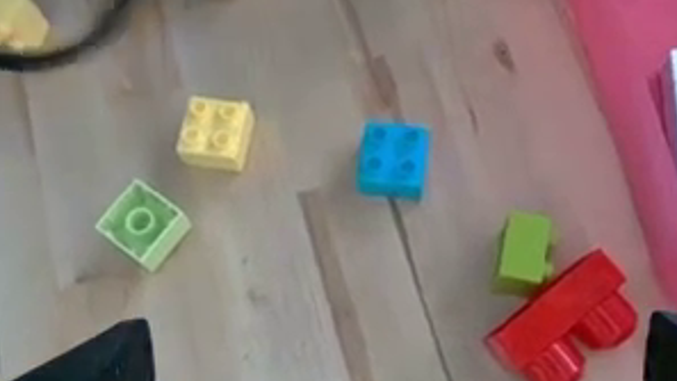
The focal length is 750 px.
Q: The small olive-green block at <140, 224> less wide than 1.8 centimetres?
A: no
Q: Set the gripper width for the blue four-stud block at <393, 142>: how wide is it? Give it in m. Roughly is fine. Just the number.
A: 0.03
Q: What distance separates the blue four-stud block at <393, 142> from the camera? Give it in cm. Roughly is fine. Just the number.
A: 37
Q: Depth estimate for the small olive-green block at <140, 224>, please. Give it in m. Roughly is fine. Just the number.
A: 0.37
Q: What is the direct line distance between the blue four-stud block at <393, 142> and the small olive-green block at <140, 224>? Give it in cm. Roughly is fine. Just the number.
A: 13
